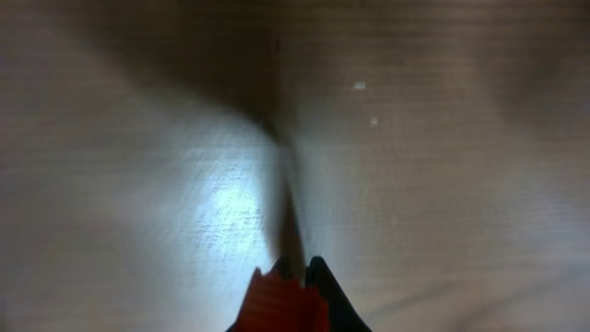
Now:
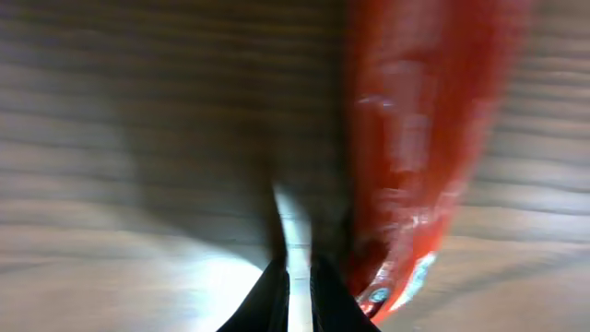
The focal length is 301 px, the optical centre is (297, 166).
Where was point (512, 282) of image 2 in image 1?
[397, 316]
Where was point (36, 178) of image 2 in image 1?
[129, 294]
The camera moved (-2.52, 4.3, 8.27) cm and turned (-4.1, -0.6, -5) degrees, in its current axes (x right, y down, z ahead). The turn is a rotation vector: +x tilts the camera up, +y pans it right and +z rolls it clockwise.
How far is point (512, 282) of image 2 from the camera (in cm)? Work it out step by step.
In image 1: (397, 316)
Lens distortion: small
With the camera's turn undone = (397, 316) rotated by (4.1, 0.6, 5) degrees = (385, 298)
Disparity in x = 385 − 512 = -127 px
Pixels from centre = 385 − 297 = 88 px
Depth = (focal length × move right − pixels from centre × move ahead) / disparity = (301 × (-2.52) − 88 × 8.27) / (-127) = (-758.52 − 727.76) / (-127) = -1486.28 / (-127) = 11.7 cm
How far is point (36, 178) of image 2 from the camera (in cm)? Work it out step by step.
In image 1: (129, 294)
Lens distortion: small
With the camera's turn undone = (129, 294) rotated by (4.1, 0.6, 5) degrees = (128, 254)
Disparity in x = 128 − 36 = 92 px
Pixels from centre = 128 − 297 = -169 px
Depth = (focal length × move right − pixels from centre × move ahead) / disparity = (301 × (-2.52) − (-169) × 8.27) / 92 = (-758.52 − (-1397.63)) / 92 = 639.11 / 92 = 6.9 cm
